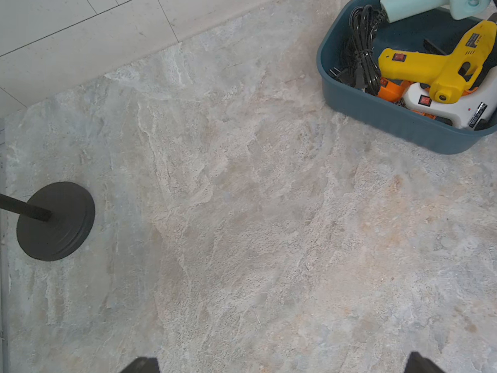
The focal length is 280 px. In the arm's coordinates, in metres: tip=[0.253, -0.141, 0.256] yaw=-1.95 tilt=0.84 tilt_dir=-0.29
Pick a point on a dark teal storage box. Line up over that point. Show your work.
Dark teal storage box: pixel (405, 121)
Spot straight below the gripper: (304, 335)
Error right in the picture: about 0.139 m
Error up in the picture: about 0.240 m
Picture right, in the arm's axes = (cos(yaw), sin(yaw)) = (cos(-1.95), sin(-1.95)) = (-0.370, -0.929)
Picture up, in the arm's axes = (-sin(yaw), cos(yaw)) = (0.929, -0.370)
Move = error right * picture right + error up * picture up = 0.139 * (-0.370, -0.929) + 0.240 * (0.929, -0.370) = (0.172, -0.218) m
Goal = tip + move = (0.253, -0.141) + (0.172, -0.218) = (0.425, -0.359) m
Length of the move = sqrt(0.172^2 + (-0.218)^2) = 0.278 m
Lined up to begin with (within 0.02 m)? 0.278 >= 0.02, so no
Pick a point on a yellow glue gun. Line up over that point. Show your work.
Yellow glue gun: pixel (452, 61)
Spot straight below the gripper: (304, 335)
Error right in the picture: about 0.198 m
Error up in the picture: about 0.298 m
Picture right, in the arm's axes = (cos(yaw), sin(yaw)) = (cos(-1.95), sin(-1.95)) = (-0.370, -0.929)
Picture up, in the arm's axes = (-sin(yaw), cos(yaw)) = (0.929, -0.370)
Move = error right * picture right + error up * picture up = 0.198 * (-0.370, -0.929) + 0.298 * (0.929, -0.370) = (0.204, -0.294) m
Goal = tip + move = (0.253, -0.141) + (0.204, -0.294) = (0.457, -0.435) m
Length of the move = sqrt(0.204^2 + (-0.294)^2) = 0.358 m
Lined up to begin with (within 0.02 m)? 0.358 >= 0.02, so no
